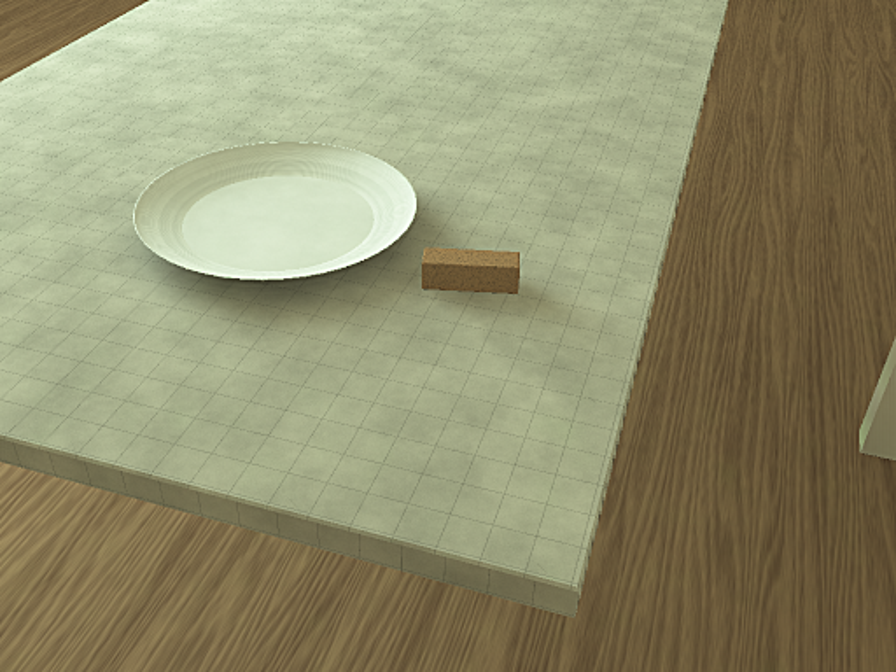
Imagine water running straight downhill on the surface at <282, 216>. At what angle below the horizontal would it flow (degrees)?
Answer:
0
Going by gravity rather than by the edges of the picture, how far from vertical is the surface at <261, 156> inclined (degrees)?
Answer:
65
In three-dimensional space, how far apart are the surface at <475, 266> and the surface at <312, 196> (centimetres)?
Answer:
22.8
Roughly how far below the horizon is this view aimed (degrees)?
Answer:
37
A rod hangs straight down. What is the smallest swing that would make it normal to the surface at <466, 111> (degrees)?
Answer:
0
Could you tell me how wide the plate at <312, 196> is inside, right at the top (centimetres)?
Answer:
26.7
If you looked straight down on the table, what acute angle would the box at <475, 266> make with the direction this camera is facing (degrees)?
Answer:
88
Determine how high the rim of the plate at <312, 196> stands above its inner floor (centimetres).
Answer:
1.9
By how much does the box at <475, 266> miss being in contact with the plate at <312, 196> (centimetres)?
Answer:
3.1
